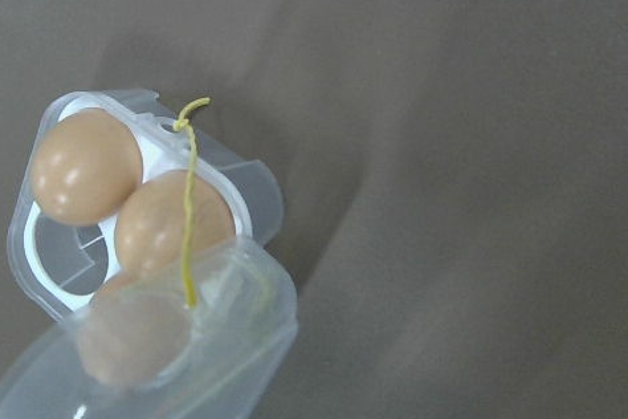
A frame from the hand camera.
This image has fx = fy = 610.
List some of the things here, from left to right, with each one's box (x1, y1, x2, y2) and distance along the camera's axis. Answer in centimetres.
clear plastic egg container: [8, 89, 284, 320]; 28.0 cm
brown egg: [29, 109, 142, 225]; 22.6 cm
brown egg: [77, 274, 191, 389]; 13.8 cm
brown egg: [91, 272, 139, 304]; 23.9 cm
brown egg: [115, 171, 235, 277]; 21.0 cm
yellow string: [174, 97, 211, 308]; 23.6 cm

